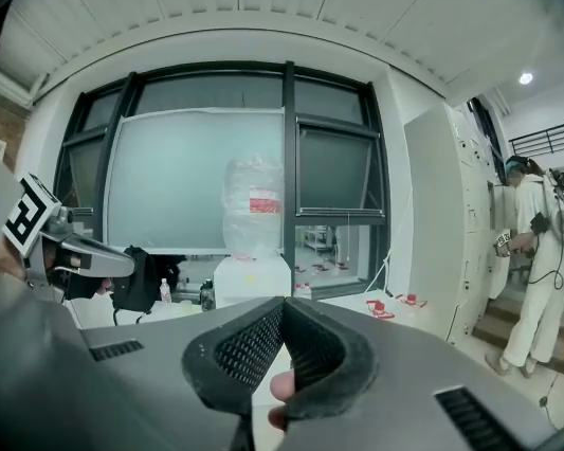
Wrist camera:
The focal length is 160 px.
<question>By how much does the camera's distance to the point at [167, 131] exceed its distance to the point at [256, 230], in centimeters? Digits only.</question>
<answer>48.2</answer>
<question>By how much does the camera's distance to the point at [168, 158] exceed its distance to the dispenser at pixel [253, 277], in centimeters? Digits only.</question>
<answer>52.6</answer>
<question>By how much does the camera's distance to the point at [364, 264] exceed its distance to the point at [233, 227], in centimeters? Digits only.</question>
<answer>91.6</answer>
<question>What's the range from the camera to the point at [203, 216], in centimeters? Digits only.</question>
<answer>119.3</answer>
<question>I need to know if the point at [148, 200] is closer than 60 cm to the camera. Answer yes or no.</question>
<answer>No.</answer>
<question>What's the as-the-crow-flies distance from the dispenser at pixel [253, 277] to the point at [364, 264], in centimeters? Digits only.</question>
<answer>137.5</answer>
